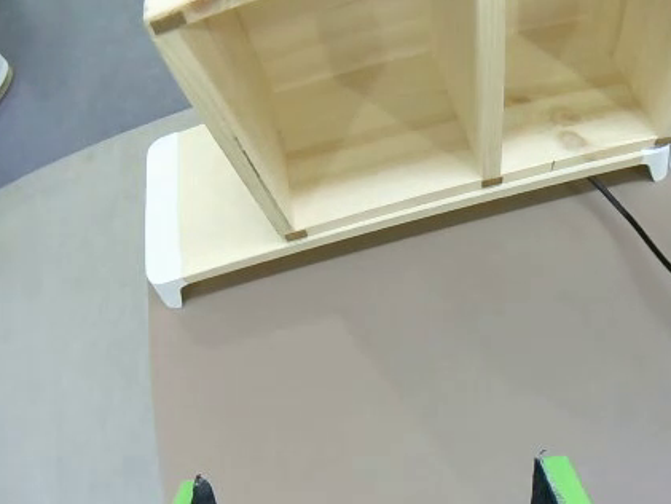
Can you estimate how far the wooden shelf at column 485, row 63 is from pixel column 252, row 315? Tell me briefly. My estimate is 34.0 centimeters.
What's the spatial distance between pixel column 499, row 396 and pixel column 53, row 216? Tell me briefly. About 102.3 centimeters apart.
Find which of the wooden shelf at column 485, row 63 and pixel column 499, row 396 lies farther from the camera. Tell me briefly. The farther one is pixel column 499, row 396.
Give me the direct distance from pixel column 187, row 270 to pixel column 139, row 204. Tell me briefly. Straight line: 59.3 centimeters.
